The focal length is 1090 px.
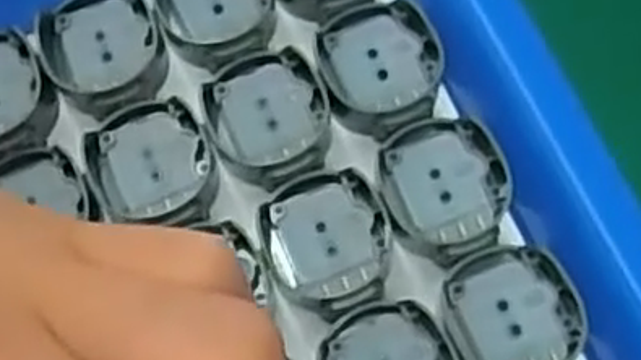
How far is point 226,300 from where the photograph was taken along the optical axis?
16.1cm

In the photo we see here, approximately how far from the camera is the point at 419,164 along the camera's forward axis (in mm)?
221

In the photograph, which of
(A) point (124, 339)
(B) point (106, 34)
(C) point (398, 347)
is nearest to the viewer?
(A) point (124, 339)

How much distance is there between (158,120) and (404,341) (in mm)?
69

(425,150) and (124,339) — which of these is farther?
(425,150)

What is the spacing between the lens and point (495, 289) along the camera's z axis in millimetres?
212

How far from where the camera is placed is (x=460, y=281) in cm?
21.3

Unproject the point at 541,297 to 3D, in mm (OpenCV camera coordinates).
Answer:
(42, 23, 210)

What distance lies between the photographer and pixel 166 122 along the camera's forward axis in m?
0.228

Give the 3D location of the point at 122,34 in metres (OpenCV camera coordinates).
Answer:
(-0.043, -0.031, 0.234)

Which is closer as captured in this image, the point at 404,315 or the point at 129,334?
the point at 129,334

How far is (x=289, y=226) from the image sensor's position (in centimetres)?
22.0

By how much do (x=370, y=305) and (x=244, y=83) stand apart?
54 millimetres

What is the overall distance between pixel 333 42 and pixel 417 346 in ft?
0.215

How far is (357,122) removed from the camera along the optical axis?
0.230 m

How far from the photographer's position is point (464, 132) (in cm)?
22.1

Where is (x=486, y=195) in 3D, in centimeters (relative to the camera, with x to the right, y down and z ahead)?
(3.3, 0.3, 21.9)

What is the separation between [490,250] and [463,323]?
0.050 feet

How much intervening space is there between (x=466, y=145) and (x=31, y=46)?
95mm

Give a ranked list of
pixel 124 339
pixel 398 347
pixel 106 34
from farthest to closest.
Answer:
1. pixel 106 34
2. pixel 398 347
3. pixel 124 339

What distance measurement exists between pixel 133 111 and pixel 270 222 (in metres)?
0.038

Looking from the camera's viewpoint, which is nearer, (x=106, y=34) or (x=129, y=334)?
(x=129, y=334)

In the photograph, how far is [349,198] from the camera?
8.66 inches
